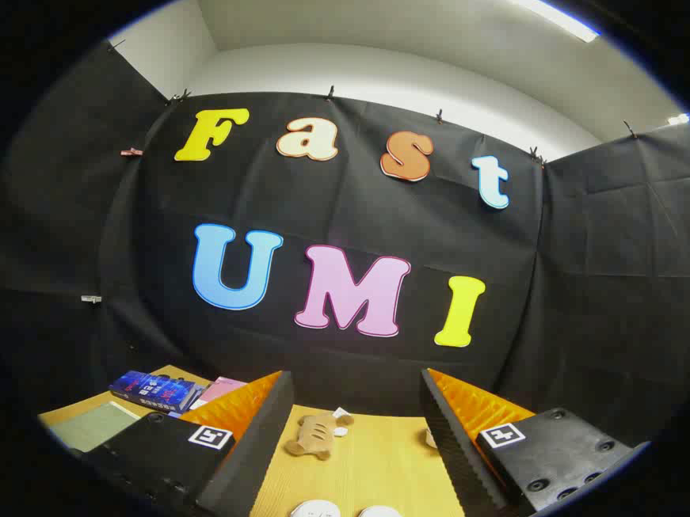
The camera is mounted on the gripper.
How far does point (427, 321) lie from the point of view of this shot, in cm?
About 87.9 centimeters.

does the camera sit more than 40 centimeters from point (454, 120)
Yep.

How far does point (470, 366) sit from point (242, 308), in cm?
About 91.8 centimeters.

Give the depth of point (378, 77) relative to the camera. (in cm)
About 107.1 centimeters.

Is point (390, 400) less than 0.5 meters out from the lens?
Nope.

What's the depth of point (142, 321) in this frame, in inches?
About 34.4 inches.

